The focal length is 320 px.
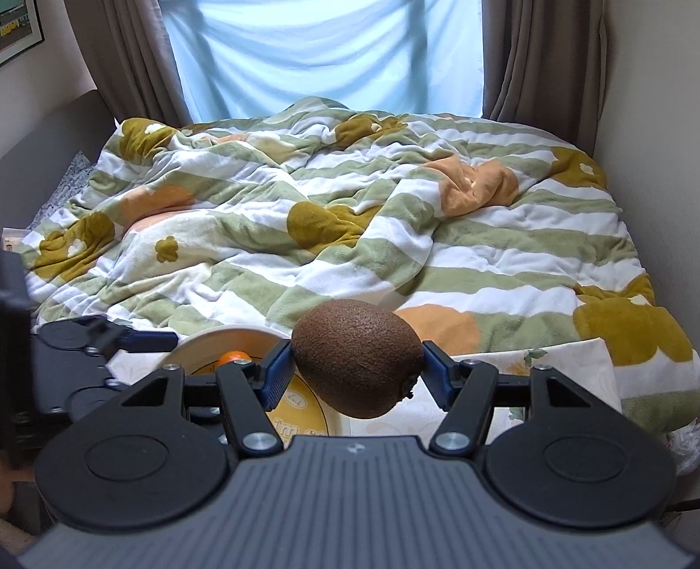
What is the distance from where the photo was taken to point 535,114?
36.59 inches

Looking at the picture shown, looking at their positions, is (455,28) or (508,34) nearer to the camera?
(508,34)

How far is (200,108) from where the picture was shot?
4.196 ft

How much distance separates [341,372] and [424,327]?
1.146ft

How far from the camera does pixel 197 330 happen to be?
522 mm

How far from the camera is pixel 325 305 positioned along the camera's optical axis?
0.133 m

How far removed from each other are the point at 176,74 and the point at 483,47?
48.37 inches

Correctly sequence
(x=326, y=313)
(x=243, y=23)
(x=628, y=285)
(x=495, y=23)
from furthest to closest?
(x=243, y=23), (x=495, y=23), (x=628, y=285), (x=326, y=313)

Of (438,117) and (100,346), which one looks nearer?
(100,346)

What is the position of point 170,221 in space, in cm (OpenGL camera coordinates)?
(-42.7, 14.5, -68.5)

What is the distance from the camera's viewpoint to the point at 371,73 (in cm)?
109.5

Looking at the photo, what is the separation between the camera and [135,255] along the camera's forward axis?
2.117 ft

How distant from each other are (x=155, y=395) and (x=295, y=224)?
0.568 m

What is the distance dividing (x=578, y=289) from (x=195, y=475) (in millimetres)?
591

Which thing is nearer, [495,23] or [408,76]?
[495,23]

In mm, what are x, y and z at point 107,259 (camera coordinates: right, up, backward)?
(-677, 60, -730)

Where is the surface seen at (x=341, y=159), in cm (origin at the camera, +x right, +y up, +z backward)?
(-2.3, 34.0, -85.3)

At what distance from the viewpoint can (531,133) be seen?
0.836 m

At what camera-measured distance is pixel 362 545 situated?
35 millimetres

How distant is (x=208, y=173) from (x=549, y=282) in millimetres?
809

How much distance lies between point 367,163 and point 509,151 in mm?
403

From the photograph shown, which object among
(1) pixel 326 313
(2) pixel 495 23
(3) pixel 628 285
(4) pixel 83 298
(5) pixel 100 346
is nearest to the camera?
(1) pixel 326 313

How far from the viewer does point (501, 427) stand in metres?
0.207
